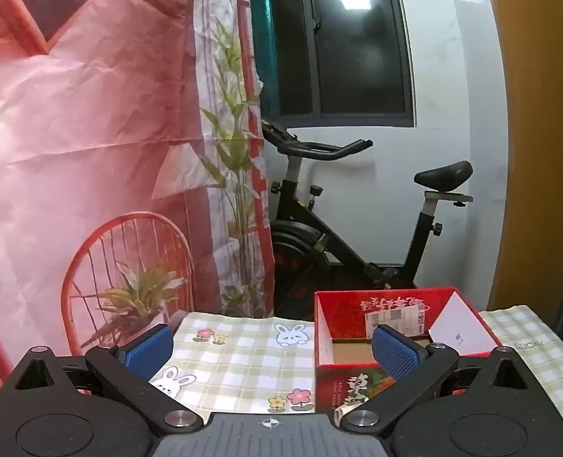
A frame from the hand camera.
1. What's the camera depth reading for the spot at (466, 133)? Answer in inches.
48.3
2. How distant is the spot at (394, 344) from the spot at (392, 269)? Answer in inches.
41.6
3. Distance of the spot at (392, 269) from camera < 30 inches?
no
4. If I'm looking through this camera, how far away is the spot at (529, 224)? Answer in inches.
28.1
